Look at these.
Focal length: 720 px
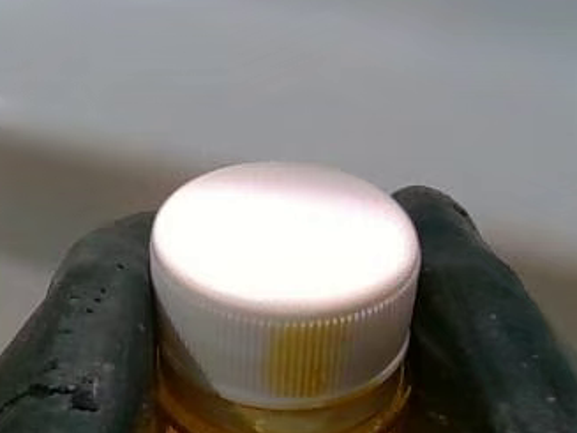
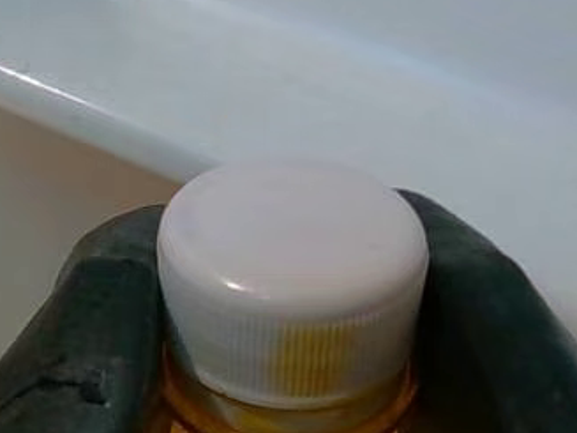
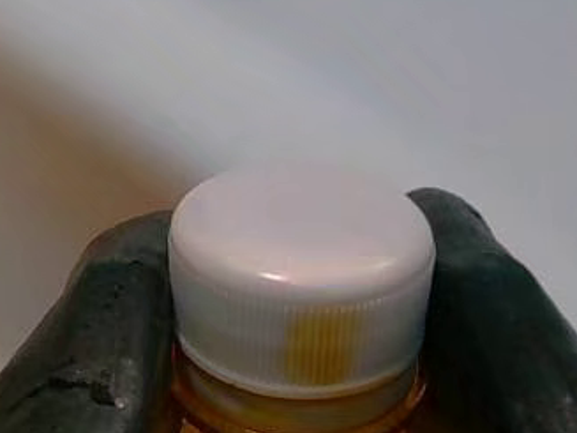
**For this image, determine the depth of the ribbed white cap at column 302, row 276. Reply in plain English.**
Seen from the camera, the ribbed white cap at column 302, row 276 lies at a depth of 68 millimeters.

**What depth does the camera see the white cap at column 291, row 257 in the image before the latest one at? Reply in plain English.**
Measured from the camera, the white cap at column 291, row 257 in the image before the latest one is 71 millimeters away.

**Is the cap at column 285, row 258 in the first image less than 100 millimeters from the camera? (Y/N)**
Y

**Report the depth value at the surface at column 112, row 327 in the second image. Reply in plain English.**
The camera sees the surface at column 112, row 327 in the second image at a depth of 65 millimeters.

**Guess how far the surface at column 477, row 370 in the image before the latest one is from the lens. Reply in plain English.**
The surface at column 477, row 370 in the image before the latest one lies at roughly 66 millimeters from the camera.

